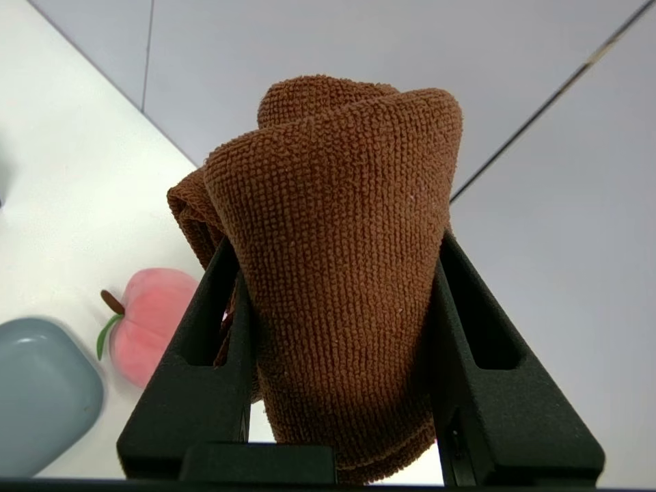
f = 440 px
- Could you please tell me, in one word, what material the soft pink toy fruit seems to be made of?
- Plush
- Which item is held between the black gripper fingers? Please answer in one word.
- Towel
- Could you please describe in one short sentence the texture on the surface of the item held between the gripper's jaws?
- It has a fuzzy, ribbed texture with fine lines running along it.
- I'm trying to tell which is farther from the camera, pixel x=360, y=289 or pixel x=169, y=226. Return JSON.
- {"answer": "pixel x=169, y=226"}
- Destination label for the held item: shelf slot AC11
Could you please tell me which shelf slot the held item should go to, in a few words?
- Shelf slot AC11
